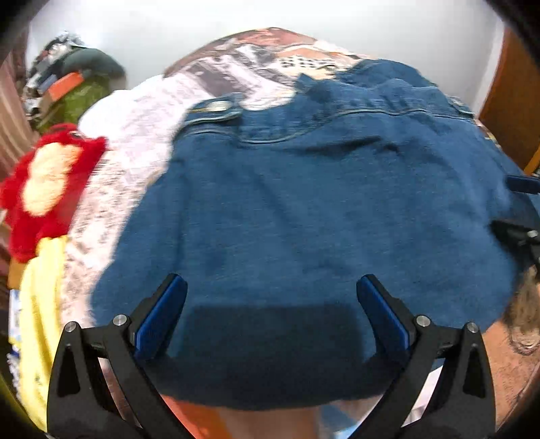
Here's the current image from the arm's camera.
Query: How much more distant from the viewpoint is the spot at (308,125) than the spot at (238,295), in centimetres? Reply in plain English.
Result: Close to 4 centimetres.
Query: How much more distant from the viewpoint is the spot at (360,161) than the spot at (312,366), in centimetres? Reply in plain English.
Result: Close to 5 centimetres.
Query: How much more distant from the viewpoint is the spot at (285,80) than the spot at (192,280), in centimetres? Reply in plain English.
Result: Close to 20 centimetres.
